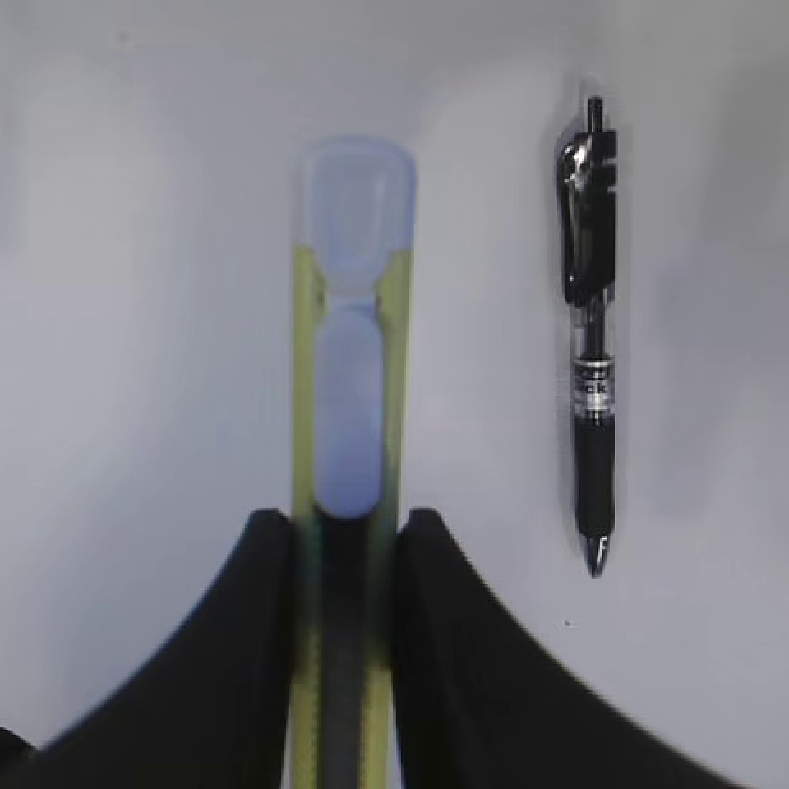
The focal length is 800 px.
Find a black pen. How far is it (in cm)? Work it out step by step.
Location: (585, 171)
Endpoints: (585, 130), (585, 556)
Size in pixels = 556 − 130 = 426 px
Real size ≈ 13.1 cm
Distance from the camera = focal length × real size / size in pixels = 800 × 13.1 / 426 = 24.6 cm
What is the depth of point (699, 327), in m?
0.246
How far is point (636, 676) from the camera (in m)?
0.278
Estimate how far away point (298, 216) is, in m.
0.235
